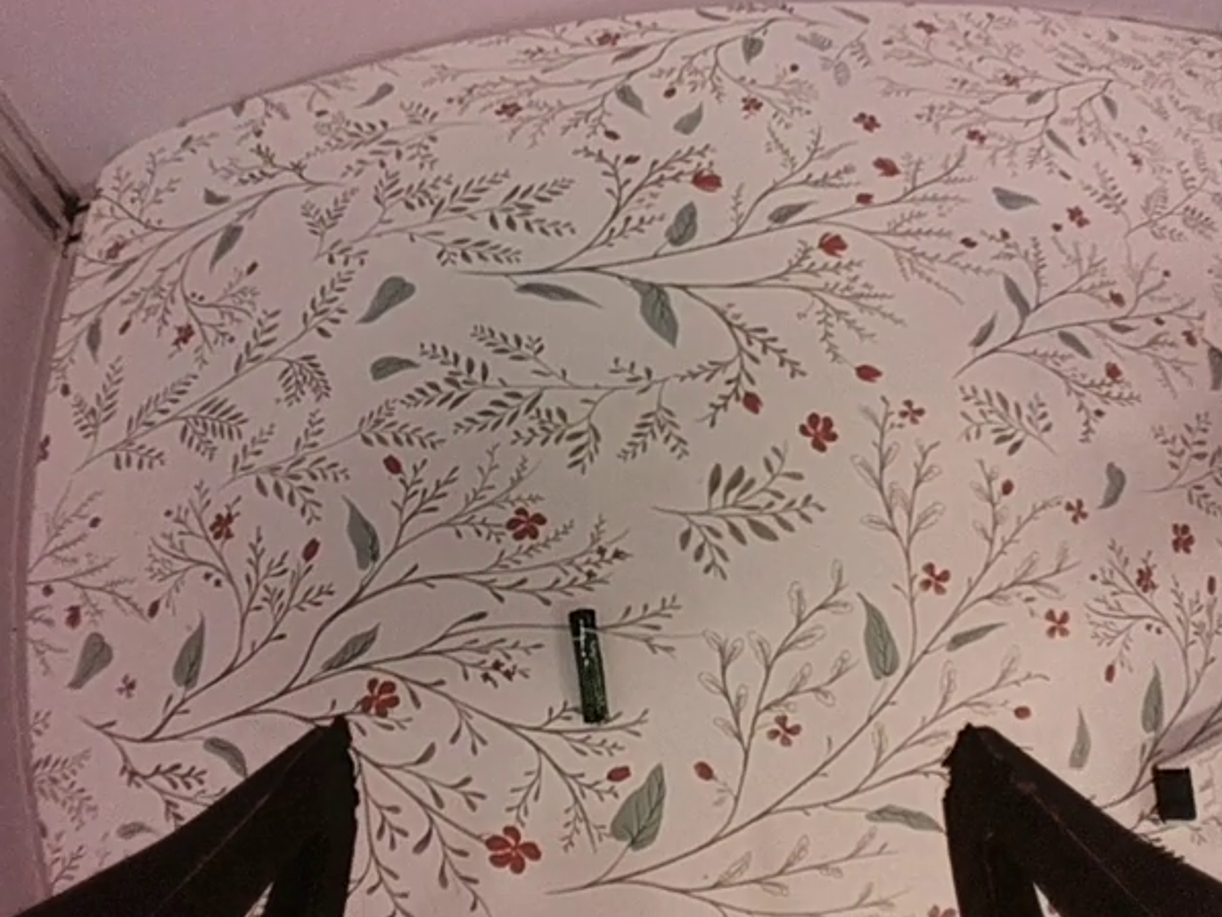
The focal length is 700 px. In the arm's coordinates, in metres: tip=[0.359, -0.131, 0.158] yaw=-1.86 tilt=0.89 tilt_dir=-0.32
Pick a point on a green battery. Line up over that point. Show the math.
Green battery: pixel (595, 708)
Where the gripper would land: (634, 751)
Error right in the picture ≈ -0.014 m
Error up in the picture ≈ 0.016 m
Picture right, in the arm's axes = (cos(yaw), sin(yaw)) = (cos(-1.86), sin(-1.86)) = (-0.285, -0.958)
Picture up, in the arm's axes = (-sin(yaw), cos(yaw)) = (0.958, -0.285)
Move = error right × picture right + error up × picture up = -0.014 × (-0.285, -0.958) + 0.016 × (0.958, -0.285) = (0.019, 0.009) m
Target = tip + move = (0.359, -0.131) + (0.019, 0.009) = (0.378, -0.122) m
Distance to move = √(0.019² + 0.009²) = 0.021 m
Lined up before the move (within 0.02 m)? 0.021 ≥ 0.02, so no
